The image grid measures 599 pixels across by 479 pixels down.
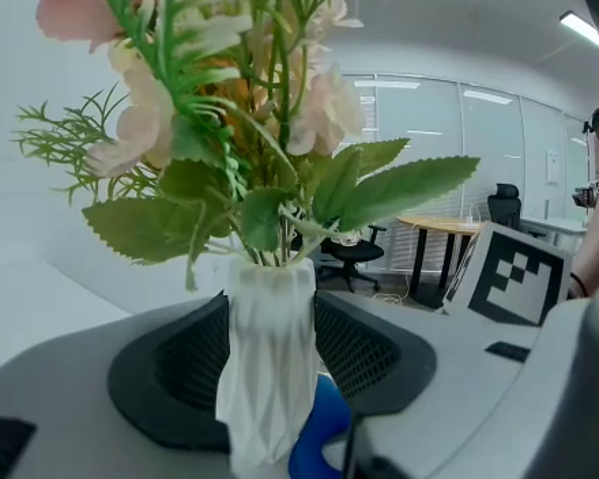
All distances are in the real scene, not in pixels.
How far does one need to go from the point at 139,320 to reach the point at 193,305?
2.4 centimetres

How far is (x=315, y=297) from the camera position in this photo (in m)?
0.10

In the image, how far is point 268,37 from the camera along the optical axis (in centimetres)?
5.0

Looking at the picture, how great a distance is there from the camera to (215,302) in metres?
0.09

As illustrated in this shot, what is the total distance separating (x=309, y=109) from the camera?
67 mm

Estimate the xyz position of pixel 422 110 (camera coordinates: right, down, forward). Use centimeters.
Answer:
(140.3, -132.1, 184.8)

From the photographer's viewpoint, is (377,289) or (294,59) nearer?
(294,59)

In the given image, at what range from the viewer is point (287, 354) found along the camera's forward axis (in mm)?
101

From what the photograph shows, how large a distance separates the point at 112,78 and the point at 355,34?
2559 mm

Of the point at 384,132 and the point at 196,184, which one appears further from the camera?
the point at 384,132

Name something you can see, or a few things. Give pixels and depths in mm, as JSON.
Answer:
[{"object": "white ribbed vase", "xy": [268, 370], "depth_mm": 101}]

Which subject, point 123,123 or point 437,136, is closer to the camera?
point 123,123

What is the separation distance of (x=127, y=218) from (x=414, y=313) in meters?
0.11

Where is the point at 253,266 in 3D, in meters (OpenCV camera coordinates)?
(-0.020, 0.012, 0.091)

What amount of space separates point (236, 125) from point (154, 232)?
0.154 ft

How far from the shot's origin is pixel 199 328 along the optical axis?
72 mm

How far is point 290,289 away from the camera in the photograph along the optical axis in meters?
0.10

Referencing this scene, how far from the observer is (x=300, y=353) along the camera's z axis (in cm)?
10.3
